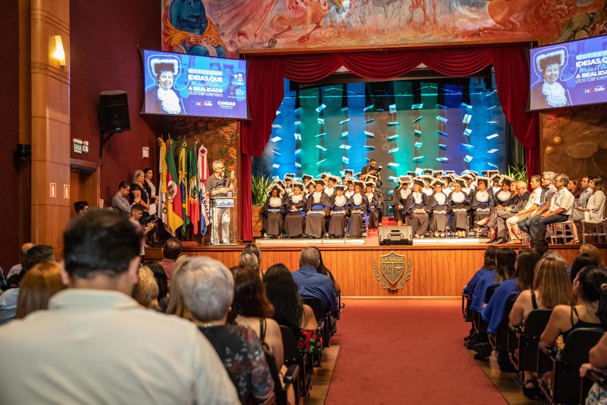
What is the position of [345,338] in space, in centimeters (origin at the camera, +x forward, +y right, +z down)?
(614, 45, 143)

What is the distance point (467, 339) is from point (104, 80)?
6.67 metres

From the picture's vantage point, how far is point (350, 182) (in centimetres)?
1200

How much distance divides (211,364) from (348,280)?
26.1 feet

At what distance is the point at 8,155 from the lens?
6781mm

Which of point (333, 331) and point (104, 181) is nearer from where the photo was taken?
point (333, 331)

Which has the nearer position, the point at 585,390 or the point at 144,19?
the point at 585,390

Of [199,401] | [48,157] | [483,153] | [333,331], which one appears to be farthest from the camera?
[483,153]

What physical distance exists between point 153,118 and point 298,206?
3.25 meters

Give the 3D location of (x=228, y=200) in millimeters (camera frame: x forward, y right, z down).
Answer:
(10414, -1335, -32)

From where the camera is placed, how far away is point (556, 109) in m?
10.8

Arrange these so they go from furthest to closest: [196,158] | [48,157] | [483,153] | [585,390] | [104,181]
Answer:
[483,153]
[196,158]
[104,181]
[48,157]
[585,390]

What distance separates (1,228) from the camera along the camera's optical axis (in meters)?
6.62

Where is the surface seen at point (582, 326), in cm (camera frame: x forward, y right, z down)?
(312, 149, 66)

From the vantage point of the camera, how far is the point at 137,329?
3.62 feet

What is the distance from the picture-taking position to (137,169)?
34.3 feet

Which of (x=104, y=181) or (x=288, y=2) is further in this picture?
(x=288, y=2)

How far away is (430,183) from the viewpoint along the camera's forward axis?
11.9 metres

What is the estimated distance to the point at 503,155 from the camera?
15.8 metres

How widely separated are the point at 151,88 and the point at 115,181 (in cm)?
199

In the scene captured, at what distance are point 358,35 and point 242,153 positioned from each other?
3198 mm

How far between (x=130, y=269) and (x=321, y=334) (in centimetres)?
345

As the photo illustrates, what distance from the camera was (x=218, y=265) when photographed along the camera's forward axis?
6.41 feet
